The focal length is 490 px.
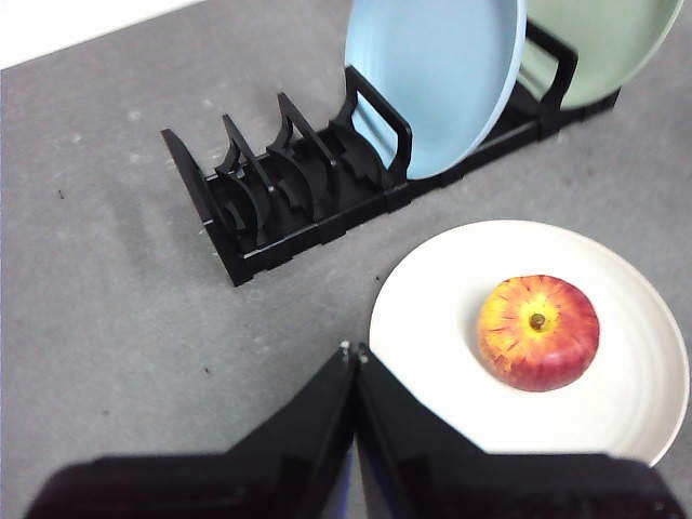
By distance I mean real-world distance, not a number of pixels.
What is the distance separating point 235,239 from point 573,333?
25.3 cm

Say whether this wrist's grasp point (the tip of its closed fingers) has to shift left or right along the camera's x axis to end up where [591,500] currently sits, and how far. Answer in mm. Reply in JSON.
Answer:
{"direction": "right", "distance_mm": 25}

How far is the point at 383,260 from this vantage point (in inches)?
16.07

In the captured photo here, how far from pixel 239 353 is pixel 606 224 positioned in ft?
1.024

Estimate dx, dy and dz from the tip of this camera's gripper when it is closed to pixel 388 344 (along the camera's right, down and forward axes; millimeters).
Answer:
(24, 32, 210)

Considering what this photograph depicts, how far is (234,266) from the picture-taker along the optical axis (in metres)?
0.391

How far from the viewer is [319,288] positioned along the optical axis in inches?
15.62

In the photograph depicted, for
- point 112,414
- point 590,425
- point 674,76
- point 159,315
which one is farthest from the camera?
point 674,76

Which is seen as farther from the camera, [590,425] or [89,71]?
[89,71]

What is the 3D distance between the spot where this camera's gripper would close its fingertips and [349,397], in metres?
0.025

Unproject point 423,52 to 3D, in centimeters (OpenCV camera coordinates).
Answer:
(5.8, -17.5, 41.5)

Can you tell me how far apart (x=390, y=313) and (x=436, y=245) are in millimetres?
69

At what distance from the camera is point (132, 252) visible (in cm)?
43.5

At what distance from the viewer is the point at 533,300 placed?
0.975 ft

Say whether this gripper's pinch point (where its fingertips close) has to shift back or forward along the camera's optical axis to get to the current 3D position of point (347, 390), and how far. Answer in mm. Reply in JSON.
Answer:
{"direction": "back", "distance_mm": 27}

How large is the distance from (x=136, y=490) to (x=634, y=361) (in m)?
0.347

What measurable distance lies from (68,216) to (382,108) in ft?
1.018

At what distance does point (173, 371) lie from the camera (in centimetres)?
36.5

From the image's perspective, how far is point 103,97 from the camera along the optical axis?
0.574 meters

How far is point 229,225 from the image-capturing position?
16.35 inches

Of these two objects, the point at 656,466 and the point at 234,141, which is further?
the point at 234,141

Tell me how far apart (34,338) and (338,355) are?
368 millimetres

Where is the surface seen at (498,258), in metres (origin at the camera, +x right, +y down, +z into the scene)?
(0.113, -0.001, 0.384)

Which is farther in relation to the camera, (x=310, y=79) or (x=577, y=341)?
(x=310, y=79)

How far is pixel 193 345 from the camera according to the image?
0.376 meters

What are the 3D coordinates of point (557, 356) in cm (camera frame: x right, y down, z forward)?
(11.7, 5.5, 28.3)

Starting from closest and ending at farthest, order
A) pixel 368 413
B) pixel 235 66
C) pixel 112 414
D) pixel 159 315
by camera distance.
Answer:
pixel 368 413 → pixel 112 414 → pixel 159 315 → pixel 235 66
